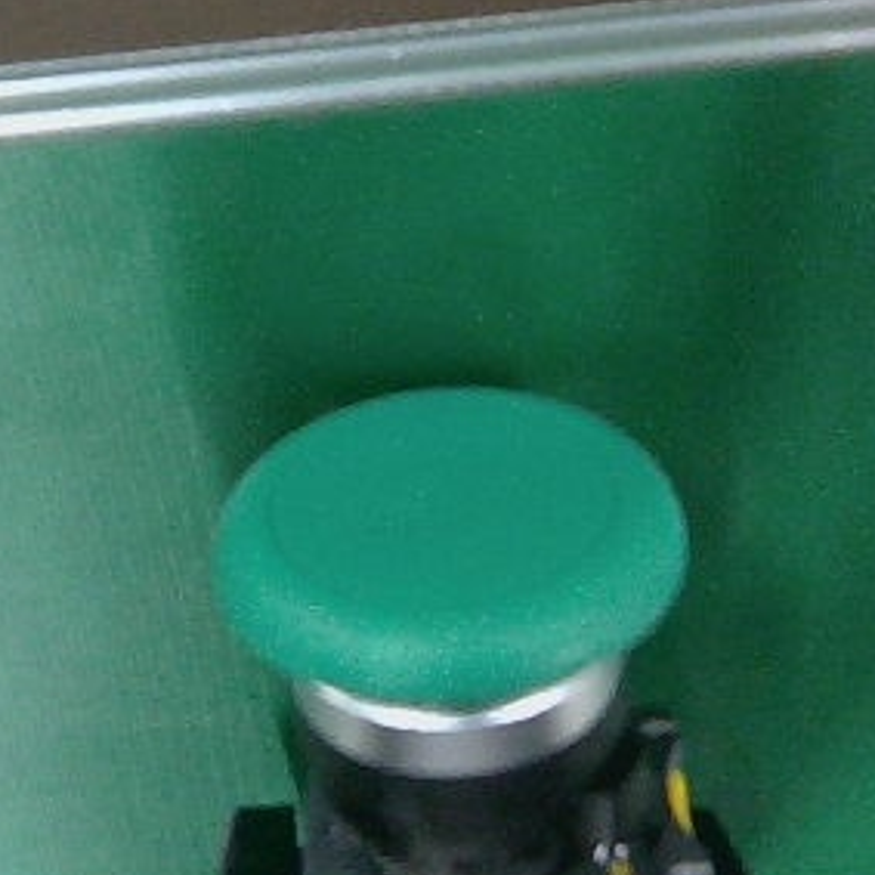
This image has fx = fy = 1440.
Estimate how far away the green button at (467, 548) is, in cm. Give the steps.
Physical size: about 4.0 cm
Opposite edges: (217, 548), (684, 548)
Size in the image = 684 - 217 = 467 px
Depth = focal length * physical size / size in the image = 1440 * 4.0 / 467 = 12.3 cm
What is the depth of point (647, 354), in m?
0.132
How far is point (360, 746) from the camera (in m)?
0.126
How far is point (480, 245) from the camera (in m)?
0.128
